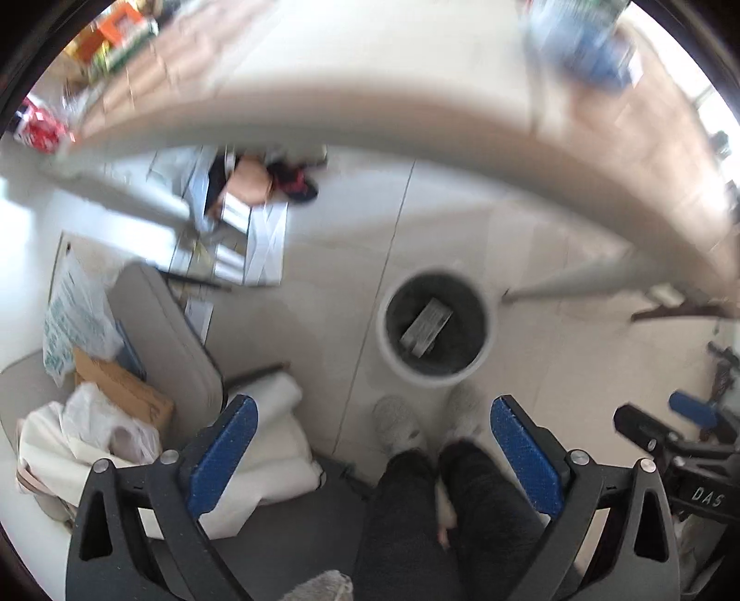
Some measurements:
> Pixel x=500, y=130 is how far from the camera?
~10.4 centimetres
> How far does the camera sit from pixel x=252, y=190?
~74.8 centimetres
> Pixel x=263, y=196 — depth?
~79.1 centimetres
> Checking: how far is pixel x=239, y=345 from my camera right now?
~80.0 centimetres
